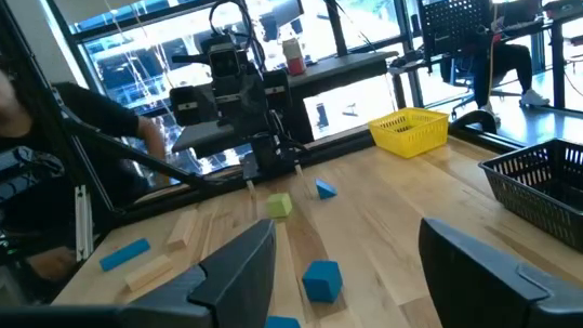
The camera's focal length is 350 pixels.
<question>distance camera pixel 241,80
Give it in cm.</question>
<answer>57.5 centimetres</answer>
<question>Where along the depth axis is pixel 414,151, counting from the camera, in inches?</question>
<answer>25.3 inches</answer>
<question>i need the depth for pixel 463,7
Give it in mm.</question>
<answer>2637 millimetres</answer>
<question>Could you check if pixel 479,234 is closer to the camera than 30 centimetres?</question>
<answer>No</answer>
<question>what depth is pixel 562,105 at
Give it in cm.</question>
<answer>298.6 centimetres</answer>
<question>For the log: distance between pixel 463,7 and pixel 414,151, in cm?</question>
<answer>257.0 centimetres</answer>
